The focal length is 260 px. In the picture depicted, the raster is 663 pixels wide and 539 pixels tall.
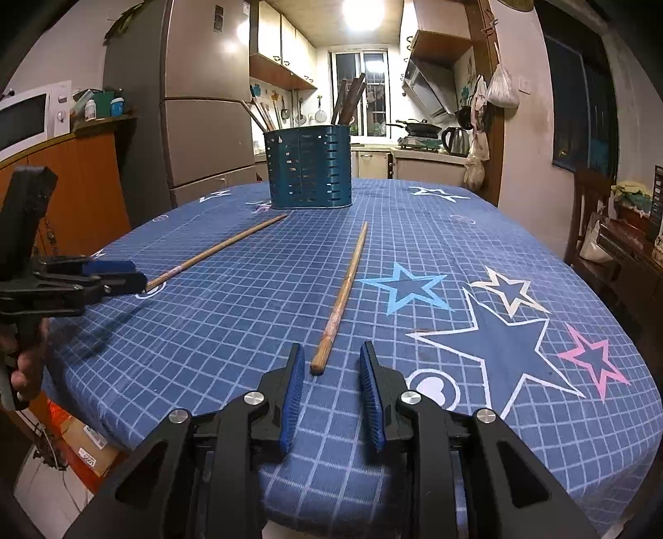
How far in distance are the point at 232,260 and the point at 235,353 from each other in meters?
0.14

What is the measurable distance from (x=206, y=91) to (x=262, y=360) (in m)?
1.12

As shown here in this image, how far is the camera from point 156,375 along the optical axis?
0.12m

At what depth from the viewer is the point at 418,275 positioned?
0.680 feet

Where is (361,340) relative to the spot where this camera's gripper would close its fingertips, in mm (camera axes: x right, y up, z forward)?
(17, 3, 16)

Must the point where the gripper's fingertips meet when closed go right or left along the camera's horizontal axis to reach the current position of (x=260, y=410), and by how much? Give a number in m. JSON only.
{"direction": "left", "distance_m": 0.023}

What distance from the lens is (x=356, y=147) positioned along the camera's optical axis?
2.71 meters

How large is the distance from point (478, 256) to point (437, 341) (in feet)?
0.48

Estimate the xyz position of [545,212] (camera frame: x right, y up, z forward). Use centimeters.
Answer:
(125.4, 41.0, 105.4)

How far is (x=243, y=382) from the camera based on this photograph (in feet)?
0.39

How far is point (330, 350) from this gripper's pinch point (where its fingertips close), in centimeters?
0.6

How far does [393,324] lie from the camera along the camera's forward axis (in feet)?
0.51

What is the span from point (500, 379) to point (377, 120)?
364.6cm

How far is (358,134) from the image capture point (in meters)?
3.06

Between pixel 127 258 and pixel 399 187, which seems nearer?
pixel 127 258

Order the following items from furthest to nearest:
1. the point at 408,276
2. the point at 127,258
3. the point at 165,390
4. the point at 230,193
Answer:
1. the point at 230,193
2. the point at 127,258
3. the point at 408,276
4. the point at 165,390

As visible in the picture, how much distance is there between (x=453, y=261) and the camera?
0.744 feet

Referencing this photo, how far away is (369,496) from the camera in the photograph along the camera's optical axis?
6.8 centimetres

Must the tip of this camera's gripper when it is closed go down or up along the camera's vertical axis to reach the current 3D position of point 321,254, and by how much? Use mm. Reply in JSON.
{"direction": "up", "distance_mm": 64}

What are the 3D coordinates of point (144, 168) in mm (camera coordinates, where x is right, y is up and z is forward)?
(-746, 454, 747)

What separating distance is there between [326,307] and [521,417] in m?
0.14

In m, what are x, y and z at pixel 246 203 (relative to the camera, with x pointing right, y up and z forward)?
(-0.174, 0.164, 0.494)

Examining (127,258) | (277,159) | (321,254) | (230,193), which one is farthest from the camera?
(230,193)

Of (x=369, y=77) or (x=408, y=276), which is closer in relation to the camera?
(x=408, y=276)

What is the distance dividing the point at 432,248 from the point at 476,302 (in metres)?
0.10

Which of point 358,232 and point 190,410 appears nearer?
point 190,410

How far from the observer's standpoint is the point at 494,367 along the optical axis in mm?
115
